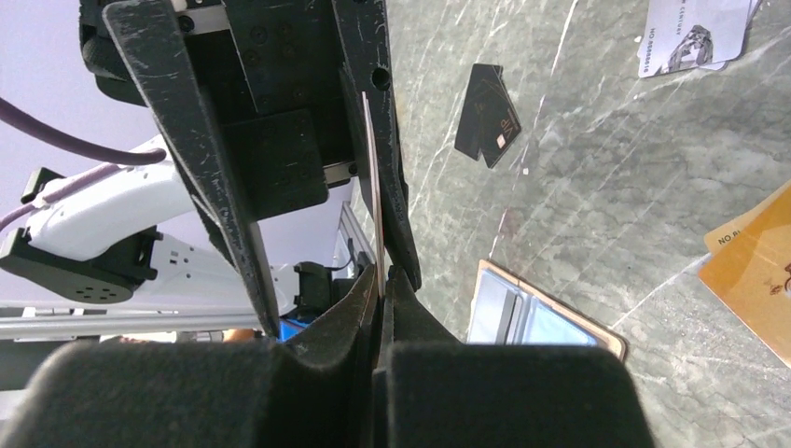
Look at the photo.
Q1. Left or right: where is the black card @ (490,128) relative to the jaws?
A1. right

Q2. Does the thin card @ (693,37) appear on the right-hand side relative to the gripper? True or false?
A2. True.

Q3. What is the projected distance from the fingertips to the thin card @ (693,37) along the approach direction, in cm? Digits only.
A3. 13.0

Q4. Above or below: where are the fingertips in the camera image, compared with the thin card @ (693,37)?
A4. Below.

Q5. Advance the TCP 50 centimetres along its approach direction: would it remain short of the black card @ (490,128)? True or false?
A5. False.

